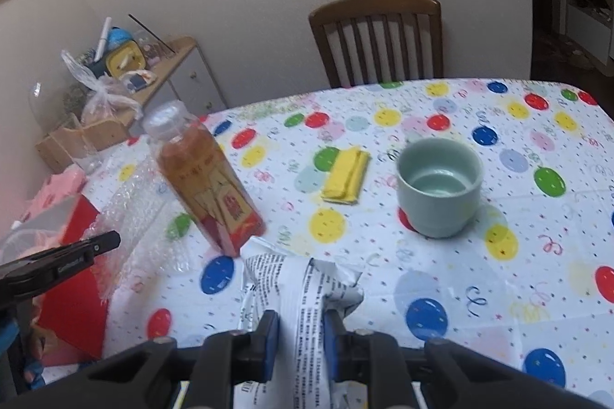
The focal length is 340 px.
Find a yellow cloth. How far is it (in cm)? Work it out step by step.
Position in the image: (344, 182)
Opposite edges: (330, 171), (362, 180)
Size in pixels = sqrt((362 - 330)^2 + (180 - 171)^2) = 33 px
True size: about 4.2 cm
Distance = focal length * true size / size in pixels = 340 * 4.2 / 33 = 43.3 cm
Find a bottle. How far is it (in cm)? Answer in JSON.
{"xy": [189, 155], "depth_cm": 30.5}
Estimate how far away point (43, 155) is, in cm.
78.1
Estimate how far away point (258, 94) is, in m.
1.306
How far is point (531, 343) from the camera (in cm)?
24.7
